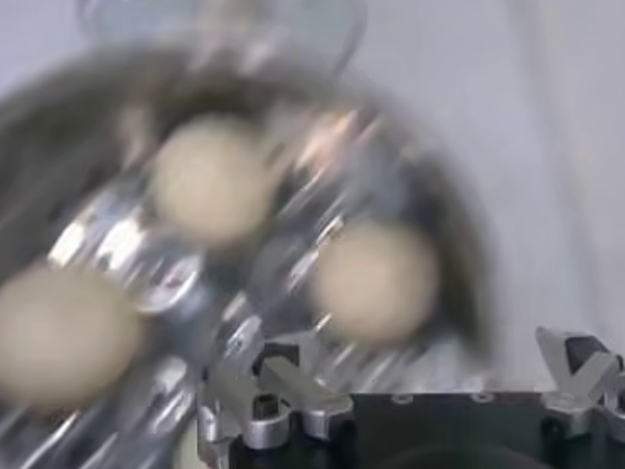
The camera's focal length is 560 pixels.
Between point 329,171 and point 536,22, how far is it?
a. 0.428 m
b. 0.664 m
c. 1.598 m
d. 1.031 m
a
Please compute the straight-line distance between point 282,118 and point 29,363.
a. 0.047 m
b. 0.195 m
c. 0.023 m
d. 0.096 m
b
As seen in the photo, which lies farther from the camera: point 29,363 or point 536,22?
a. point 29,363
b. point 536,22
b
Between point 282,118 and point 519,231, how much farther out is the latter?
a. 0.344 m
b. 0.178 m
b
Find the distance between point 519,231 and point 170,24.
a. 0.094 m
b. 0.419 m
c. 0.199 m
b
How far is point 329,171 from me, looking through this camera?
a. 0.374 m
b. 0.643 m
a
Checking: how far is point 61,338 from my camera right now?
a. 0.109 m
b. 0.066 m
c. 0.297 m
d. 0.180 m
c
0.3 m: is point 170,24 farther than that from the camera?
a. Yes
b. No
a
